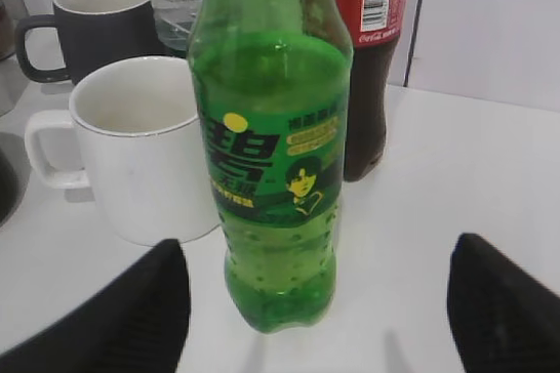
To centre the handle near (x=48, y=119) in view, should the wrist camera pan left or right?
(A) left
(B) right
A
The handle near (x=48, y=119) sits toward which compass direction, west or east, if this photo was taken with the camera level and looking north?
(A) west
(B) east
A
